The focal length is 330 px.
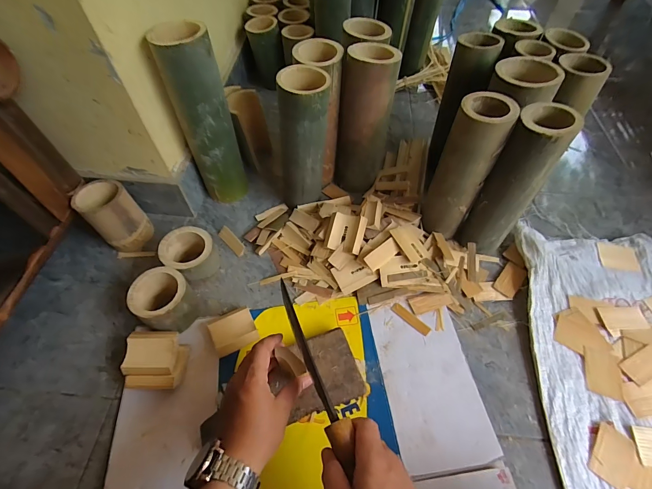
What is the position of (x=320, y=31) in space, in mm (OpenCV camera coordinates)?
(-13, -550, 863)

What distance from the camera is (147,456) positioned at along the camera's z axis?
0.46 metres

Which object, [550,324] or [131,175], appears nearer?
[550,324]

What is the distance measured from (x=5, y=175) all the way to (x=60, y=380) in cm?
32.7

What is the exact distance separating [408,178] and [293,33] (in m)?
0.51

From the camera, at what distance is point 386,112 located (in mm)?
607

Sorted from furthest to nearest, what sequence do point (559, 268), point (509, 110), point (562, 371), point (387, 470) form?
point (559, 268), point (562, 371), point (509, 110), point (387, 470)

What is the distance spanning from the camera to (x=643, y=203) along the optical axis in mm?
749

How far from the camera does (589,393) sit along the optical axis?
1.685 ft

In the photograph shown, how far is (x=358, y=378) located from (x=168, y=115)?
0.56m

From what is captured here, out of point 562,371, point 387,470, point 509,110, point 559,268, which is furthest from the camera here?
point 559,268

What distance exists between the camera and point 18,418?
19.58 inches

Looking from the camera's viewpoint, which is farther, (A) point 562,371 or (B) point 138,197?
(B) point 138,197

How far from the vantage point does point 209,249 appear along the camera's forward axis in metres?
0.59

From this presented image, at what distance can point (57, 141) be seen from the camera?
61.0cm

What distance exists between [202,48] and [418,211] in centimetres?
47.0

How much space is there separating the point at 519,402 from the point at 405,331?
0.19 metres

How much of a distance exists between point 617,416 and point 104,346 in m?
0.81

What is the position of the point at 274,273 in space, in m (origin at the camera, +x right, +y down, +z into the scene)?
(-0.099, 0.055, 0.642)

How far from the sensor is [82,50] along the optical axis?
1.496ft

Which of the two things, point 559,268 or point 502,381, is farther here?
point 559,268

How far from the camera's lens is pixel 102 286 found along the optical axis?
0.62m

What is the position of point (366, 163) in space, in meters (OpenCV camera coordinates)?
(0.084, -0.167, 0.687)
